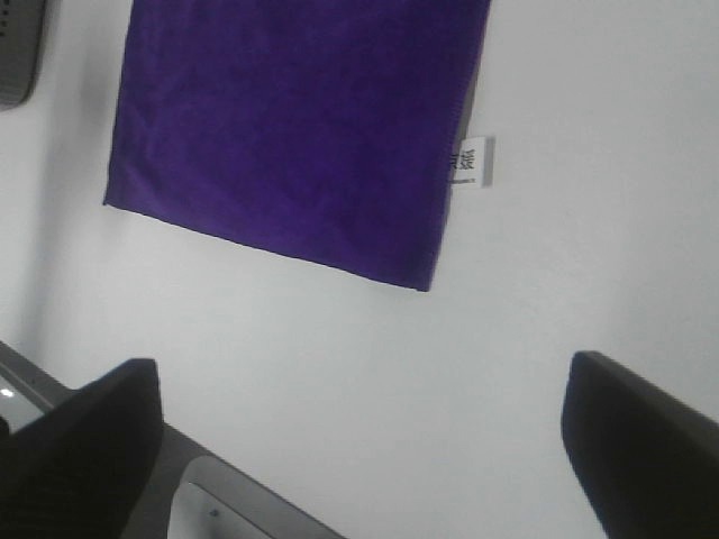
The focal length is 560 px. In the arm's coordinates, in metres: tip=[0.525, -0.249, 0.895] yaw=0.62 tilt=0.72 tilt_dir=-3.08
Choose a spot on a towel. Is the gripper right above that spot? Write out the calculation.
Towel: at (292, 125)
Going straight down, the gripper lands at: (556, 323)
Offset right in the picture ≈ -0.156 m
Offset up in the picture ≈ 0.104 m
Picture right, in the arm's axes = (cos(yaw), sin(yaw)) = (cos(0.62), sin(0.62)) = (0.814, 0.581)
Picture up, in the arm's axes = (-sin(yaw), cos(yaw)) = (-0.581, 0.814)
Move = offset right · picture right + offset up · picture up = -0.156 · (0.814, 0.581) + 0.104 · (-0.581, 0.814) = (-0.187, -0.006) m
Target = tip + move = (0.525, -0.249) + (-0.187, -0.006) = (0.338, -0.255) m
Distance to move = √((-0.187)² + (-0.006)²) = 0.187 m
Lined up (within 0.02 m)? 0.187 ≥ 0.02, so no
